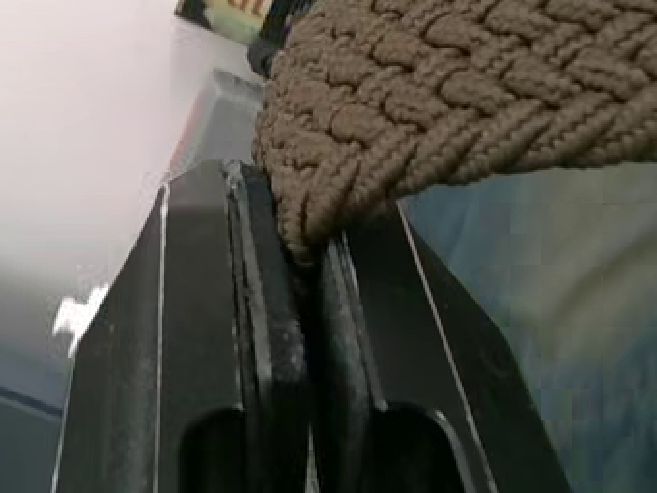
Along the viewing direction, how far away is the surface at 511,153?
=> 7 centimetres
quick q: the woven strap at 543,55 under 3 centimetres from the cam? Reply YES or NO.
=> NO
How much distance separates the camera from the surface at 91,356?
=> 6 centimetres
